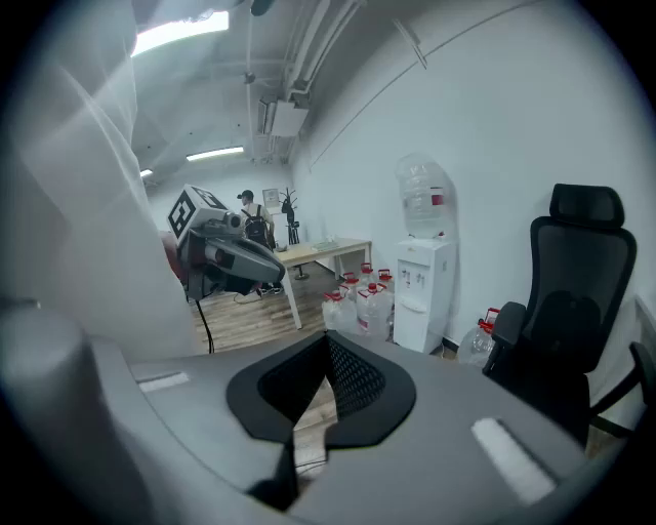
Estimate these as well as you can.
Compute the depth of the spot at (195, 209) in camera coordinates. Answer in centimeters. Answer: About 16.0 cm
How far is the spot at (212, 132) from where the picture was taken (centimeters)? Answer: About 238.2 cm
In this picture, how far from the camera is the dispenser (centimeters)? Answer: About 84.5 cm
